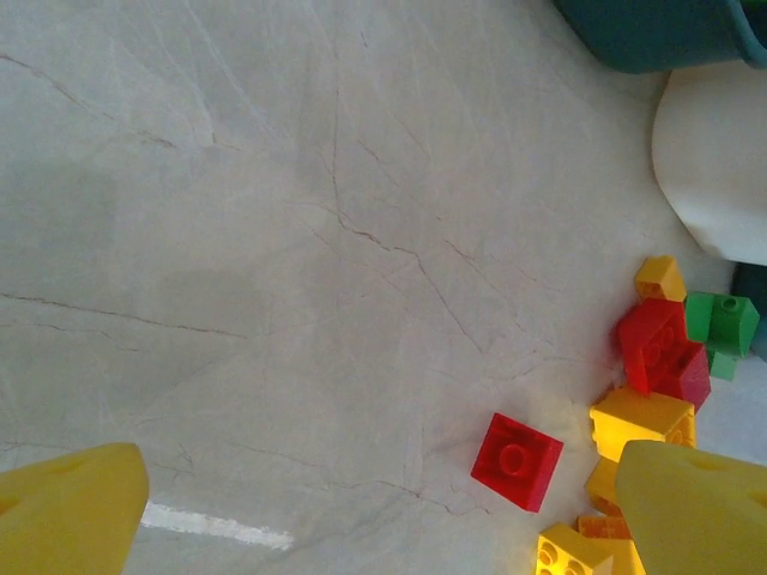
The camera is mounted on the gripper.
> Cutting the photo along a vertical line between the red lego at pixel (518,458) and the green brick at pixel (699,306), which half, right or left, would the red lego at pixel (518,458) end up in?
Left
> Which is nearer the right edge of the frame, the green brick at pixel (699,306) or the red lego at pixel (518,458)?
The green brick
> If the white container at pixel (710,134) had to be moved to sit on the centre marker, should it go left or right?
Left
